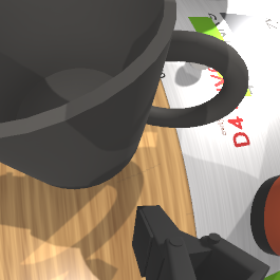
Prompt: Tell me how far into the scene the mug seen at <57, 55> sits, measured from the camera. Measure in centimeters. Tell me briefly.
Response: The depth at the mug seen at <57, 55> is 12.3cm.

Prompt: Would you say pixel <22, 214> lies more than 5cm from where the camera is?
Response: Yes.

Prompt: Checking: how far is pixel <55, 81> from my camera right now, in centimeters? Tell me briefly.
Response: Judging by eye, pixel <55, 81> is 13.6cm from the camera.

Prompt: Given 4.8cm, is pixel <68, 242> nearer the camera than that?
Response: No.

Prompt: Depth reading at pixel <157, 143>, in centimeters? Tell me briefly.
Response: In this image, the depth of pixel <157, 143> is roughly 13.4cm.

